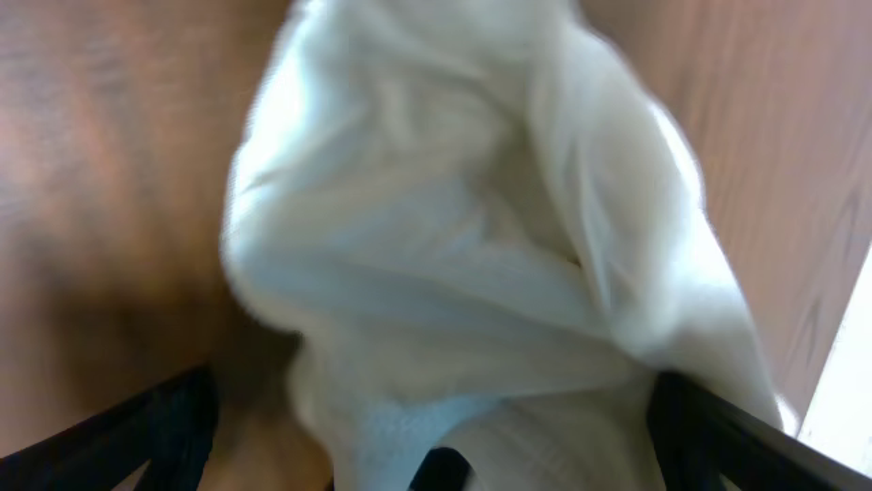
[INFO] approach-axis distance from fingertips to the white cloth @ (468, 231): 1.6 cm
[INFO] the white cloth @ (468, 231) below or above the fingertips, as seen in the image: above
